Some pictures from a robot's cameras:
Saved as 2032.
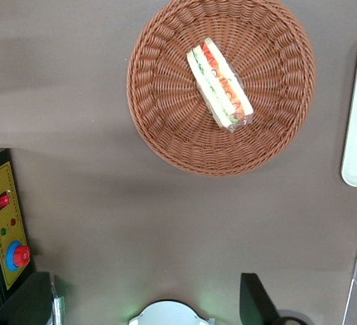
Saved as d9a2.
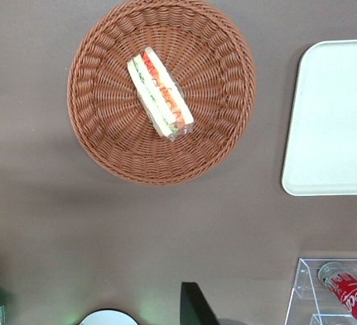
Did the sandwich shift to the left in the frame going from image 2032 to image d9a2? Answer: yes
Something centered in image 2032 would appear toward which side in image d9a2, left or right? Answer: left
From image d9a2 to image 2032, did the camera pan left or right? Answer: left
